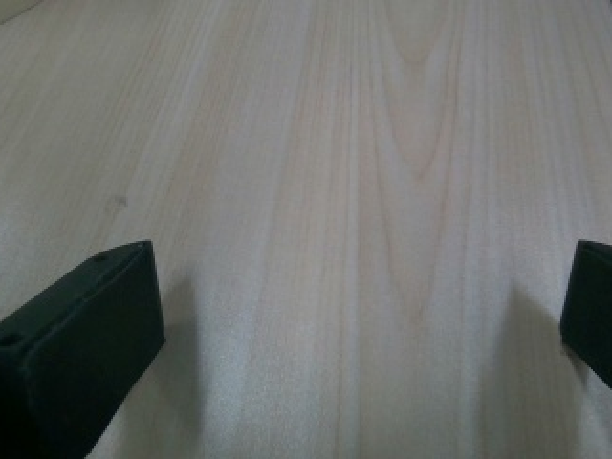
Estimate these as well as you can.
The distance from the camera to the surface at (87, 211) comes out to 11.4 cm.
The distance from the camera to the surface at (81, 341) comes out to 6.2 cm.
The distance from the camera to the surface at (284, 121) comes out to 12.6 cm.
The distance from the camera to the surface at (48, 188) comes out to 11.7 cm.
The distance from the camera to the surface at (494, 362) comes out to 9.4 cm.
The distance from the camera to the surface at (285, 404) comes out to 9.1 cm.
